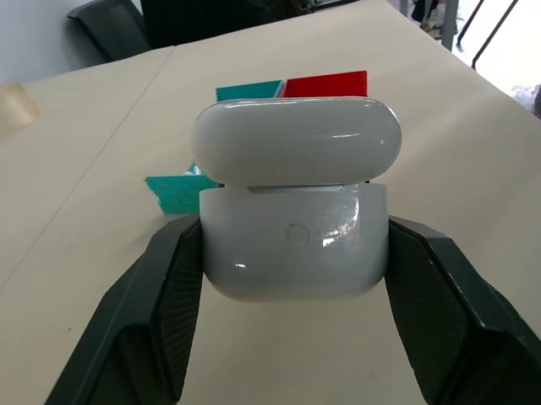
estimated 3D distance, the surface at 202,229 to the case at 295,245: 2.5 cm
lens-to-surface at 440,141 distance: 25.5 cm
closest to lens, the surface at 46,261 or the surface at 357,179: the surface at 357,179
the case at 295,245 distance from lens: 8.4 cm
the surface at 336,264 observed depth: 8.3 cm
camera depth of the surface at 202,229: 8.9 cm
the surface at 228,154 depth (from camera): 7.7 cm
